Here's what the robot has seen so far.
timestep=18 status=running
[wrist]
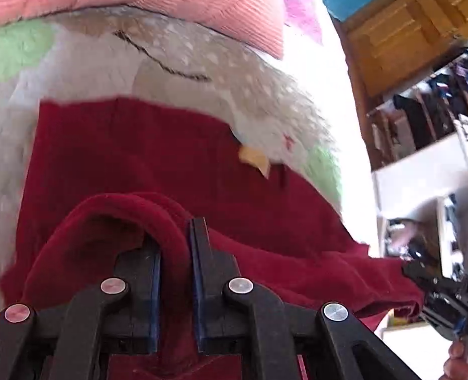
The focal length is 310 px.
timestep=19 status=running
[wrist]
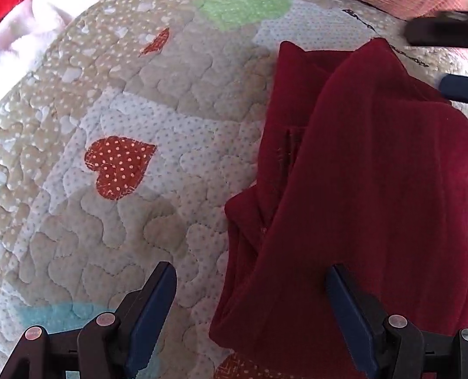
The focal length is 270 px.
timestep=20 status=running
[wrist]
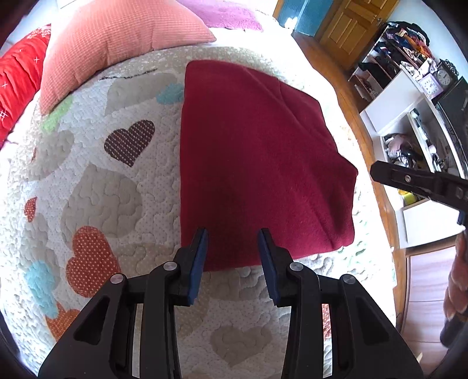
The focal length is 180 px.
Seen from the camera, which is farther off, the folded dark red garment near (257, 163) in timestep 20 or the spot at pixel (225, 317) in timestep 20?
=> folded dark red garment near (257, 163) in timestep 20
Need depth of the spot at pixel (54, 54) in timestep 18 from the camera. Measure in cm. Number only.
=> 20.6
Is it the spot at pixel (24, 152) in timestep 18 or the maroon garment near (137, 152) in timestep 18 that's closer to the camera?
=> spot at pixel (24, 152) in timestep 18
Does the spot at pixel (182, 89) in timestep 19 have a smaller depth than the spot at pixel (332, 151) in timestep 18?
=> yes
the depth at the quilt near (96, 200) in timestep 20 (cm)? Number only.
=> 12.6
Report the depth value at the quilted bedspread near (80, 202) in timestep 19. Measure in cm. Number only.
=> 12.5
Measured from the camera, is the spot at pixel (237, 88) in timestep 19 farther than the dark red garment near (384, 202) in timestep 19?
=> yes
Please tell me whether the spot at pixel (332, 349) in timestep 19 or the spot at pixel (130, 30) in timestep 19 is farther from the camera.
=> spot at pixel (130, 30) in timestep 19
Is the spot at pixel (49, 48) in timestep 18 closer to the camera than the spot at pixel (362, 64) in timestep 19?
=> no
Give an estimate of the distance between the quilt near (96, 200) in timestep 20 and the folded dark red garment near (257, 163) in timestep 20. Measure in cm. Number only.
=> 14.6
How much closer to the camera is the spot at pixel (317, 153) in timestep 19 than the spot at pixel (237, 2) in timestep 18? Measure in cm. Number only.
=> 17.2
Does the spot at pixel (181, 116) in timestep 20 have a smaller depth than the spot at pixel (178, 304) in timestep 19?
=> no
